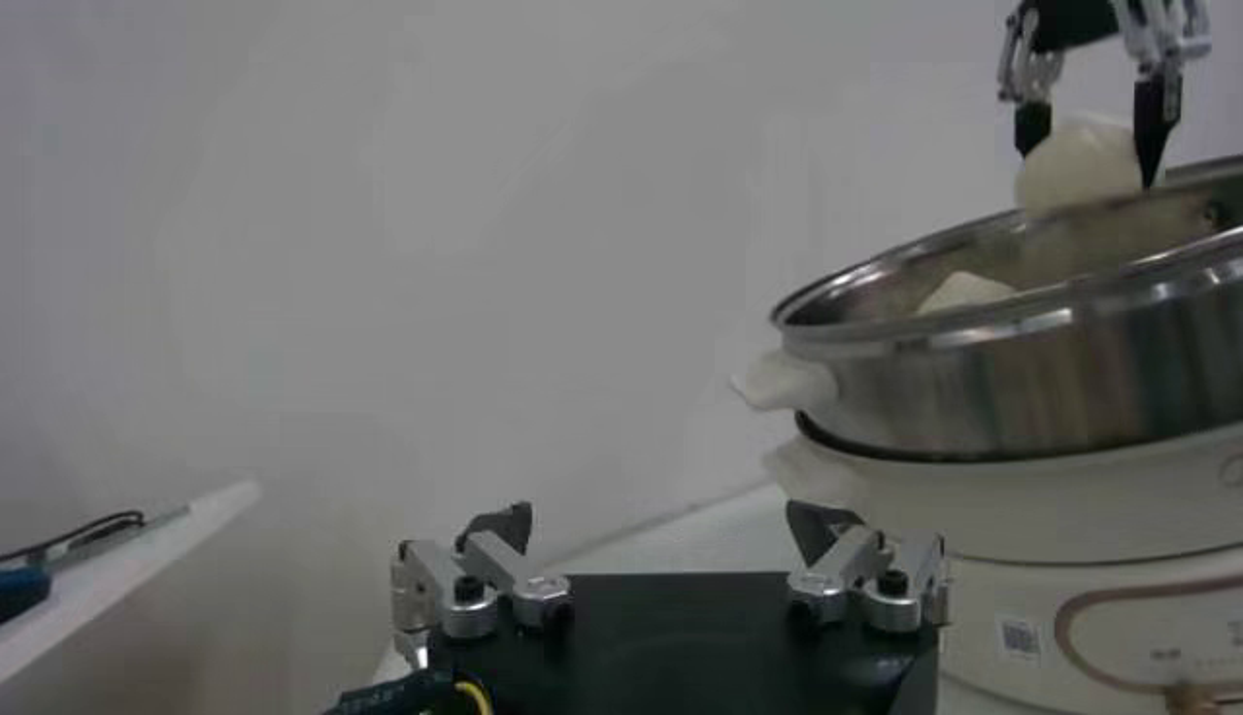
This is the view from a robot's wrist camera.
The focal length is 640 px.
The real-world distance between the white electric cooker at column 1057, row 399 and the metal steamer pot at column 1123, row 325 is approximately 3.6 cm.
